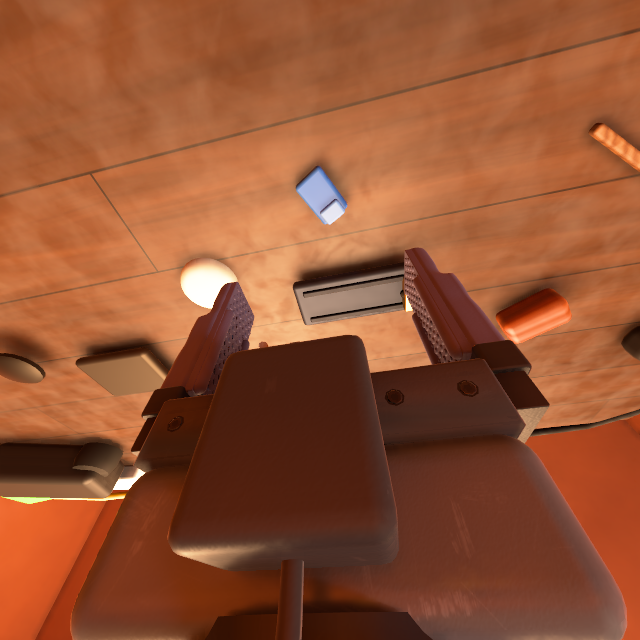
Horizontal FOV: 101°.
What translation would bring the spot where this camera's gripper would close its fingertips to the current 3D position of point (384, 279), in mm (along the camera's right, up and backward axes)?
(79, 30, -171)

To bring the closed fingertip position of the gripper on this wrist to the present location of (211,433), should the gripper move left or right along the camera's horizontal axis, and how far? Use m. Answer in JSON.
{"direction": "left", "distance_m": 0.020}

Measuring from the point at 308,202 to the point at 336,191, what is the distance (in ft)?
0.104

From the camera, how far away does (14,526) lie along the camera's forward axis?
173.0 centimetres

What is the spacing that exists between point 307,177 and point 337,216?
0.162ft

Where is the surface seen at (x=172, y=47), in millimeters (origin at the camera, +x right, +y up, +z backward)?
(-121, 224, -216)

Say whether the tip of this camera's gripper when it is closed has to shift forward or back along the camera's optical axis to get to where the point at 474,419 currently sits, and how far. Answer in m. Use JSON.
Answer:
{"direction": "back", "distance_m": 0.098}

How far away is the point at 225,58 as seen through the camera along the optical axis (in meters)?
0.221

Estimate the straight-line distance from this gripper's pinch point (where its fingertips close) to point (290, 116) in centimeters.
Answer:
19.4

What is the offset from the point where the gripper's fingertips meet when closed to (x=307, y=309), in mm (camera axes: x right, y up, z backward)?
(-19, -6, -205)

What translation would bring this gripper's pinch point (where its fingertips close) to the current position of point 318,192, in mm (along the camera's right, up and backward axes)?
(-3, 114, -120)

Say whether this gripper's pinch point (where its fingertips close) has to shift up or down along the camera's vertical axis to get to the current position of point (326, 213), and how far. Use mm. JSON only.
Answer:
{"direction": "up", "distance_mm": 96}

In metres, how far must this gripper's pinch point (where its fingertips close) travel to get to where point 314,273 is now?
0.203

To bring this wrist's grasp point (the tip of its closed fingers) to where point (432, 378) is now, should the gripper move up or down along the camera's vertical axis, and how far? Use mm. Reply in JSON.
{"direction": "down", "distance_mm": 35}

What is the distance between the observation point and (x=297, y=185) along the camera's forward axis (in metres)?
0.275

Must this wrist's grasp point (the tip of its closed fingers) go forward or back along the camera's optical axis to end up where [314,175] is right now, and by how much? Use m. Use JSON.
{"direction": "forward", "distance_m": 0.110}

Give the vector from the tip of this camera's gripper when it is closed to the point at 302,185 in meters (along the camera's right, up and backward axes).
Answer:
(-0.020, 0.119, -0.116)

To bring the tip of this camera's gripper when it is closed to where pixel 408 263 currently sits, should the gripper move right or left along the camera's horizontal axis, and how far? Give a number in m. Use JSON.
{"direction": "right", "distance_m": 0.045}

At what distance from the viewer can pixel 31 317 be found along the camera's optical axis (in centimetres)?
39.8

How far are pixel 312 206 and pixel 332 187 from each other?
0.028 meters
